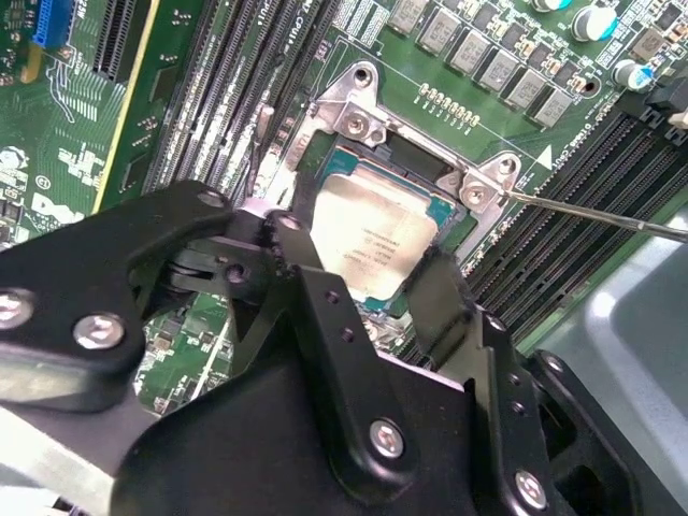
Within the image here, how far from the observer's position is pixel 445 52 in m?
0.123

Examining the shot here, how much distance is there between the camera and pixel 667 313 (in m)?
0.144

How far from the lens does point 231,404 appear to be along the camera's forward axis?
2.53 inches

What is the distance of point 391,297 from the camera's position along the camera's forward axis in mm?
168

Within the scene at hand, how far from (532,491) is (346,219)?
0.099 metres

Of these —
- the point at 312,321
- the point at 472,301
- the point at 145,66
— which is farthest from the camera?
the point at 472,301

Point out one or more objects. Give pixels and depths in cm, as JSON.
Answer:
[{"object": "metal-framed socket", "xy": [364, 120], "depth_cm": 13.4}, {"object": "cpu", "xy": [376, 240], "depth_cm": 15.1}]

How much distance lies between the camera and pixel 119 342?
0.061m

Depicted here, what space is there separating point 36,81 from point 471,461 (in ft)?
0.541

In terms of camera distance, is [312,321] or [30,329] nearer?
[30,329]

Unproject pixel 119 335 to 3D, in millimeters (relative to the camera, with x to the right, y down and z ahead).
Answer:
(-33, 12, 62)

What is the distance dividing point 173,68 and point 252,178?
0.042 m

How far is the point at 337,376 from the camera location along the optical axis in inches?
2.68

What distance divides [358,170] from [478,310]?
2.29 inches

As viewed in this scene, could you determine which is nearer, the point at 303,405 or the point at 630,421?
the point at 303,405

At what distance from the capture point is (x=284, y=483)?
5.8 centimetres

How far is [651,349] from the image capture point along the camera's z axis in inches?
5.58

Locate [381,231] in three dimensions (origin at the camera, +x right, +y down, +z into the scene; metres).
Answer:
(0.014, -0.008, 0.149)
